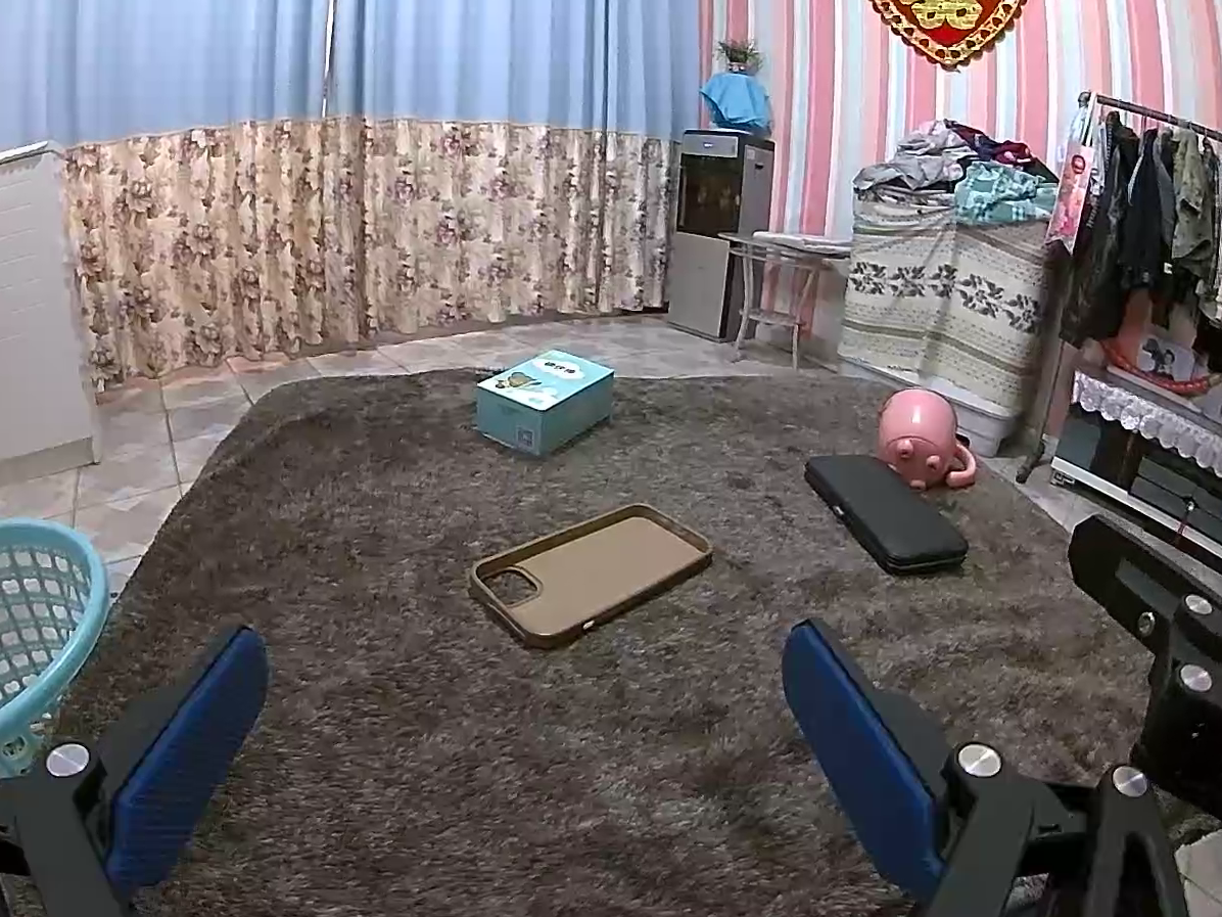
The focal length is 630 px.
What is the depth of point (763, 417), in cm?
59.1
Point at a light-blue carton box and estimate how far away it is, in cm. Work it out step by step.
Pixel: (545, 401)
Endpoints: (480, 434), (613, 370)
Apparent span = sqrt((613 - 480)^2 + (434 - 370)^2) = 148 px
Real span: about 12.9 cm
Depth = focal length * real span / apparent span = 630 * 12.9 / 148 = 54.9 cm
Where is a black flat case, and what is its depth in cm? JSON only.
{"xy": [885, 513], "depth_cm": 41.4}
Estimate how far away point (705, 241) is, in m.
2.796
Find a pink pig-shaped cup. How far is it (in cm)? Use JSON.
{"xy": [921, 442], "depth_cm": 46.3}
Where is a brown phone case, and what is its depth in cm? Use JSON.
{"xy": [591, 575], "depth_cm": 37.5}
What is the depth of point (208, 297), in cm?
211.1
